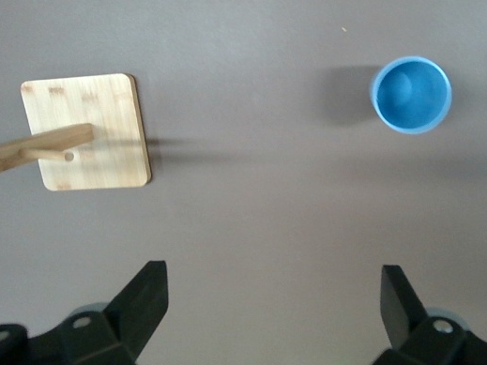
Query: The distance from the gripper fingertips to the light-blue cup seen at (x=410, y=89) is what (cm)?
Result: 37.2 centimetres
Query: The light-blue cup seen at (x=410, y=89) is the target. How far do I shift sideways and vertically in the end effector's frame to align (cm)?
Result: 15.7 centimetres to the right / 11.0 centimetres up
